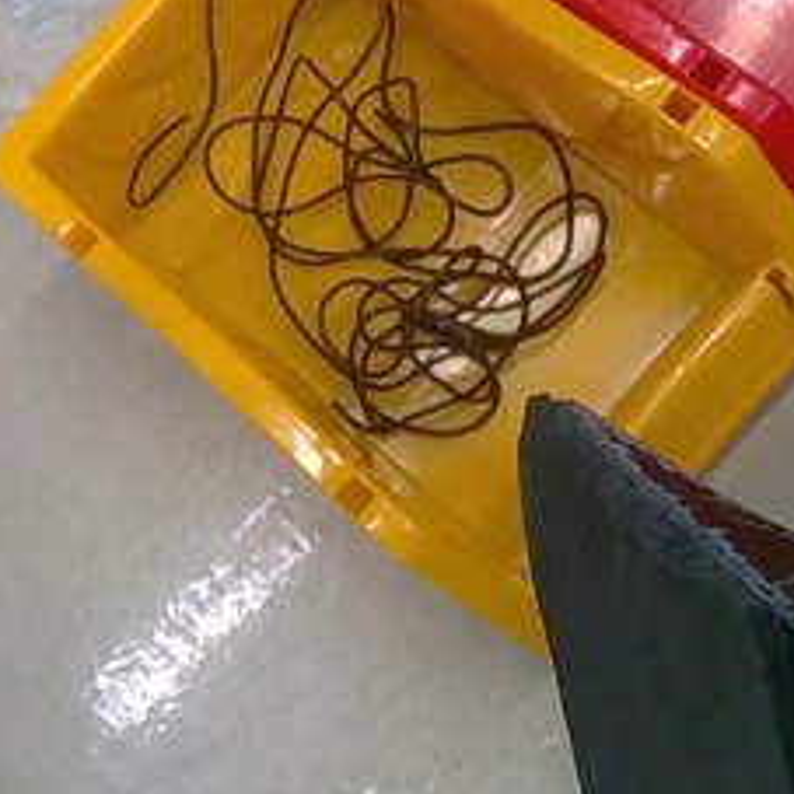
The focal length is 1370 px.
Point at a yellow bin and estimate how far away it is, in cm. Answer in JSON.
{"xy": [718, 292], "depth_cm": 33.7}
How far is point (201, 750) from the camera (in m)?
0.372
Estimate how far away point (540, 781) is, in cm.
35.1
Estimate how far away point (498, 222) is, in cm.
38.0
